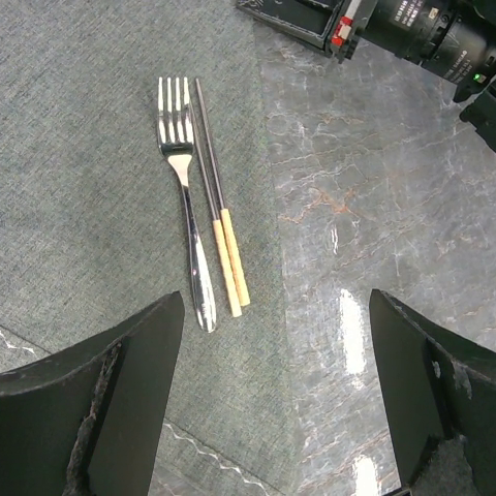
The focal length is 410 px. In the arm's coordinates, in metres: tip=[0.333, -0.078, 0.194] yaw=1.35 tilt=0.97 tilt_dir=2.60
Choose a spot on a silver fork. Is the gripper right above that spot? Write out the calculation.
Silver fork: pixel (174, 121)
Where the gripper would land: (178, 277)
Offset right in the picture ~ -0.005 m
Offset up in the picture ~ 0.120 m
Picture right, in the arm's axes = (cos(yaw), sin(yaw)) = (cos(1.35), sin(1.35)) = (0.219, 0.976)
Picture up, in the arm's axes = (-sin(yaw), cos(yaw)) = (-0.976, 0.219)
Move = offset right * picture right + offset up * picture up = -0.005 * (0.219, 0.976) + 0.120 * (-0.976, 0.219) = (-0.118, 0.021) m
Goal = tip + move = (0.333, -0.078) + (-0.118, 0.021) = (0.215, -0.057) m
Length of the move = sqrt((-0.118)**2 + 0.021**2) = 0.120 m
Lined up (within 0.02 m)? 0.120 >= 0.02, so no
